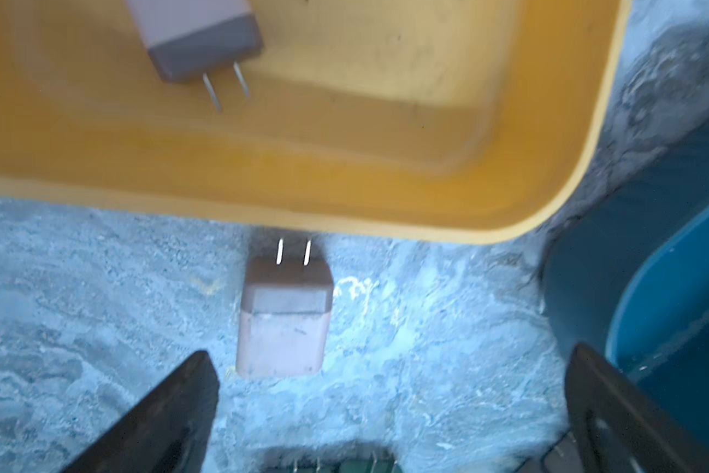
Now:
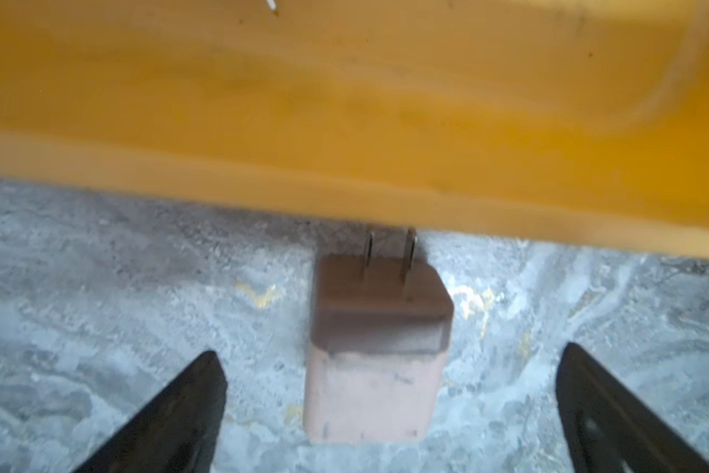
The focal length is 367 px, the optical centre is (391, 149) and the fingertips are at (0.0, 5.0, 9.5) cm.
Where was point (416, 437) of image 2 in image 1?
[312, 374]
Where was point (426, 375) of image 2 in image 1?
[315, 328]
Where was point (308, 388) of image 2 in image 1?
[239, 343]
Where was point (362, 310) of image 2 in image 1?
[274, 287]
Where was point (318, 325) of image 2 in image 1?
[245, 299]
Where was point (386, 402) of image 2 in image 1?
[290, 347]
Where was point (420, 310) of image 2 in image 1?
[311, 285]
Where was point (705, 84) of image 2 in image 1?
[490, 144]
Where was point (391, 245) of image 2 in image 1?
[298, 249]
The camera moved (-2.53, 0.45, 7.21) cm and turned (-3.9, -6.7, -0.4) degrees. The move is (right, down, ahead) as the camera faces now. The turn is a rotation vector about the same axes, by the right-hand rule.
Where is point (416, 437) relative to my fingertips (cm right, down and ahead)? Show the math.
In image 1: (312, 374)
Lens distortion: small
Corrected for the turn = (312, 374) rotated by (3.9, 6.7, 0.4) degrees = (357, 337)
Shift in y = 337 - 437 = -100 px
Pixels from centre = 337 - 149 = 188 px
Depth = (focal length × move down - pixels from centre × move ahead) / shift = (367 × 0.45 - 188 × 7.21) / (-100) = (165.15 - 1355.48) / (-100) = -1190.33 / (-100) = 11.9 cm
Right of the camera ≈ 0.8 cm
Down from the camera ≈ 8.7 cm
From the fingertips = (right, down, depth) - fingertips = (0.8, 8.7, 11.9) - (0.0, 5.0, 9.5) = (0.8, 3.7, 2.4) cm
Between the fingers? no
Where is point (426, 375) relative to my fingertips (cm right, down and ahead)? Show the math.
In image 1: (315, 328)
Lens distortion: small
Corrected for the turn = (315, 328) rotated by (3.9, 6.7, 0.4) degrees = (359, 295)
Shift in y = 295 - 375 = -80 px
Pixels from centre = 295 - 149 = 146 px
Depth = (focal length × move down - pixels from centre × move ahead) / shift = (367 × 0.45 - 146 × 7.21) / (-80) = (165.15 - 1052.66) / (-80) = -887.51 / (-80) = 11.1 cm
Right of the camera ≈ 1.1 cm
Down from the camera ≈ 6.4 cm
From the fingertips = (right, down, depth) - fingertips = (1.1, 6.4, 11.1) - (0.0, 5.0, 9.5) = (1.1, 1.4, 1.6) cm
Between the fingers? no
